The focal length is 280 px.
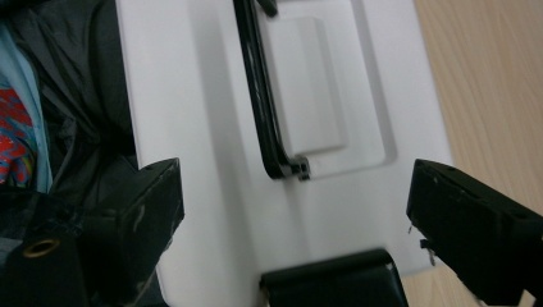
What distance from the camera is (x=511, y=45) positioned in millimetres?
324

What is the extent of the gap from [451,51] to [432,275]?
25.3cm

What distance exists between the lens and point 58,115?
0.308m

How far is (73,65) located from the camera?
315 mm

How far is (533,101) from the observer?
0.319m

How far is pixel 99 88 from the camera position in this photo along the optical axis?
0.329 meters

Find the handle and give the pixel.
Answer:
(259,96)

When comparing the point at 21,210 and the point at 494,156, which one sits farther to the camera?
the point at 494,156

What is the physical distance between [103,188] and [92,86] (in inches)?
4.77

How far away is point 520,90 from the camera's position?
32.0 cm

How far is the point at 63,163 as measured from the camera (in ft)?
0.987

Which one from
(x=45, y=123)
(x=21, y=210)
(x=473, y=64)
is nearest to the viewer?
(x=21, y=210)

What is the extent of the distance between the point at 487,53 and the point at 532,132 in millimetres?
104

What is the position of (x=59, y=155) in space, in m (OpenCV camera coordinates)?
(-0.231, 0.001, 0.302)

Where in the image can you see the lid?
[205,159]

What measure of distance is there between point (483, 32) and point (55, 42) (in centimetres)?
49.2

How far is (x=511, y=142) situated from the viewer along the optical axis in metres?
0.314

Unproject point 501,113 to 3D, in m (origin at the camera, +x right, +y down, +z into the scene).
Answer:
(0.266, -0.047, 0.317)

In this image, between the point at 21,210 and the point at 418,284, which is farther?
the point at 418,284
